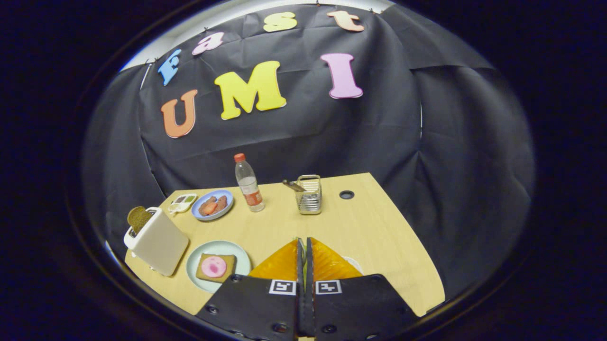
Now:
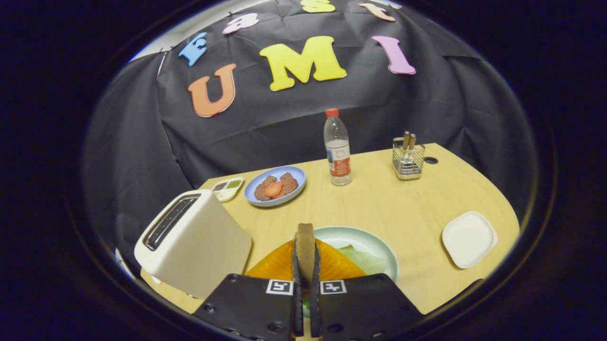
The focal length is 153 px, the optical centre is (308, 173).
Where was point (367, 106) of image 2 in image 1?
[303, 135]
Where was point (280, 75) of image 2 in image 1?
[229, 105]
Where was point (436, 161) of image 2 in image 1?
[353, 195]
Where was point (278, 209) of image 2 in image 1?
[209, 223]
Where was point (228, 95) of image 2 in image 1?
[190, 120]
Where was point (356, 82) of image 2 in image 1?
[295, 110]
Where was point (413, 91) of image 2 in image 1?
[359, 115]
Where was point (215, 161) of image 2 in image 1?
[181, 176]
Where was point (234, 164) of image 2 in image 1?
[194, 179]
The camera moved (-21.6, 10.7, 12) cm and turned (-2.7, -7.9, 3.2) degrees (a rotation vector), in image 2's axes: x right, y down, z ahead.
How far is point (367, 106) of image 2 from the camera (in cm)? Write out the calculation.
In image 1: (303, 135)
Lens distortion: too large to triangulate
Depth by eye: about 61.4 cm
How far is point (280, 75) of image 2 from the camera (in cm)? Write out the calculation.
In image 1: (229, 105)
Lens distortion: too large to triangulate
Depth by eye: about 57.8 cm
